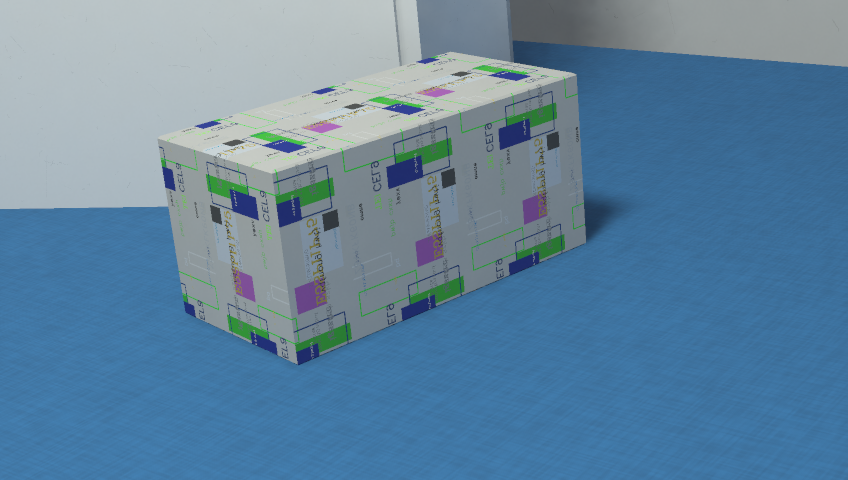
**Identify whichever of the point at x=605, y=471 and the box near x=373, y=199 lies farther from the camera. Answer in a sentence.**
Of the point at x=605, y=471 and the box near x=373, y=199, the one farther from the camera is the box near x=373, y=199.

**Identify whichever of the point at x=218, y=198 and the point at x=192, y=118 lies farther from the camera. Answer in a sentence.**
Of the point at x=218, y=198 and the point at x=192, y=118, the one farther from the camera is the point at x=192, y=118.

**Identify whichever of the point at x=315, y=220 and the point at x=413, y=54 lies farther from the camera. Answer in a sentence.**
Of the point at x=315, y=220 and the point at x=413, y=54, the one farther from the camera is the point at x=413, y=54.

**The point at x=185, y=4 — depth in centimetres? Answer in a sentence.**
Relative to the camera, the point at x=185, y=4 sits at a depth of 60.2 cm.

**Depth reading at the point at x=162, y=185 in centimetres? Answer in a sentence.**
Relative to the camera, the point at x=162, y=185 sits at a depth of 63.5 cm.

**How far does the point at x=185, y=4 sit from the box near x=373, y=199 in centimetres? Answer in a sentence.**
The point at x=185, y=4 lies at a distance from the box near x=373, y=199 of about 17.2 cm.

